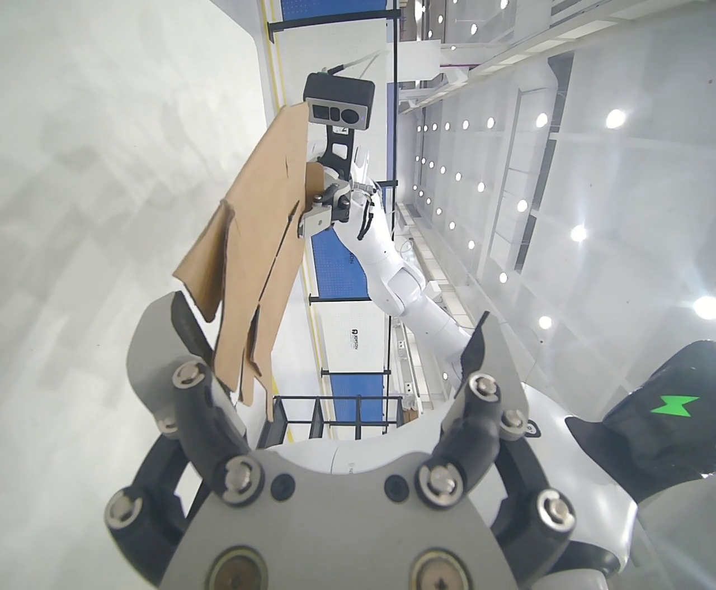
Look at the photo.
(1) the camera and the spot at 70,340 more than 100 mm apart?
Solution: Yes
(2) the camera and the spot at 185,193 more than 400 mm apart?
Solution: No
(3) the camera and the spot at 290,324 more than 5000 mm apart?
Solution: No
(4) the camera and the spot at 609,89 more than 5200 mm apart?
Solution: No
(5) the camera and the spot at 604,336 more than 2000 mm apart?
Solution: Yes
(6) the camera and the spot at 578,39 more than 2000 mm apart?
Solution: Yes
